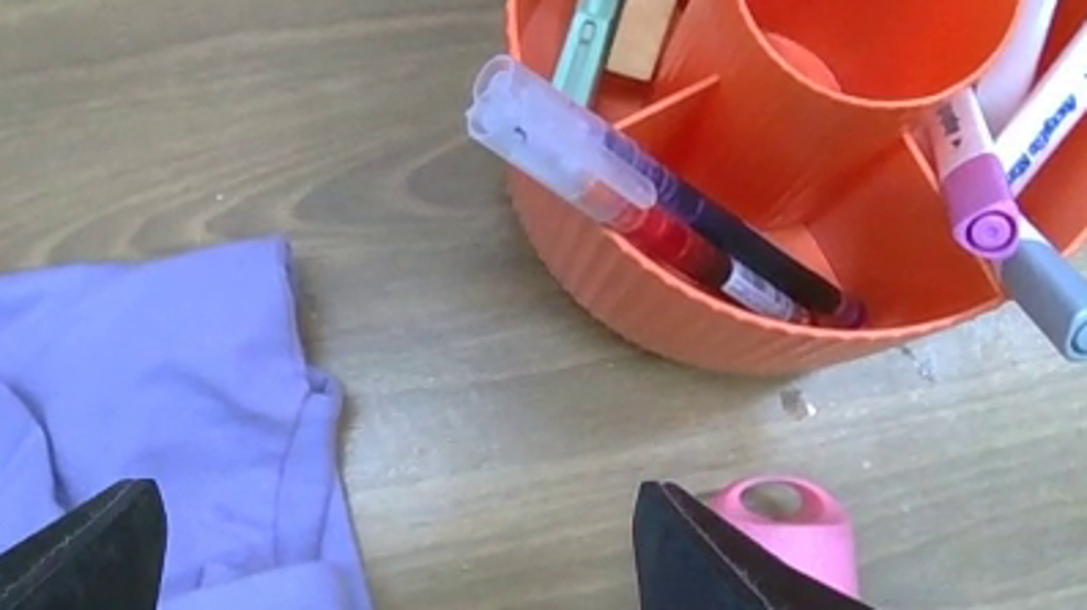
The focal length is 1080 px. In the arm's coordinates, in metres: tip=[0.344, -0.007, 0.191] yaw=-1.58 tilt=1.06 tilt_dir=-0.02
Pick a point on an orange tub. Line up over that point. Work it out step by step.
Orange tub: pixel (869, 222)
Spot straight below the gripper: (415, 542)
Error right in the picture ≈ 0.115 m
Error up in the picture ≈ 0.078 m
Picture right, in the arm's axes = (cos(yaw), sin(yaw)) = (cos(-1.58), sin(-1.58)) = (-0.009, -1.000)
Picture up, in the arm's axes = (-sin(yaw), cos(yaw)) = (1.000, -0.009)
Move = error right · picture right + error up · picture up = 0.115 · (-0.009, -1.000) + 0.078 · (1.000, -0.009) = (0.077, -0.116) m
Target = tip + move = (0.344, -0.007) + (0.077, -0.116) = (0.421, -0.123) m
Distance to move = √(0.077² + (-0.116)²) = 0.139 m
Lined up before moving (within 0.02 m)? 0.139 ≥ 0.02, so no
